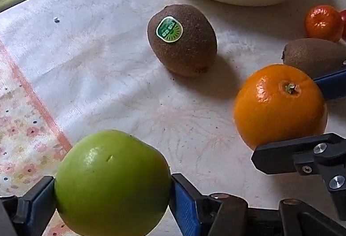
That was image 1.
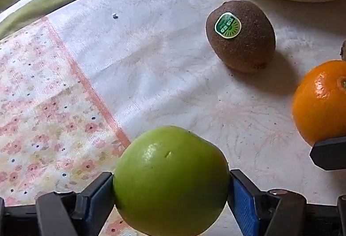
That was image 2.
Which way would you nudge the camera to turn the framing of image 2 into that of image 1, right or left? right
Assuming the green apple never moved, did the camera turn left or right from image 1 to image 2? left
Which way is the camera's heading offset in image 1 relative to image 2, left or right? right
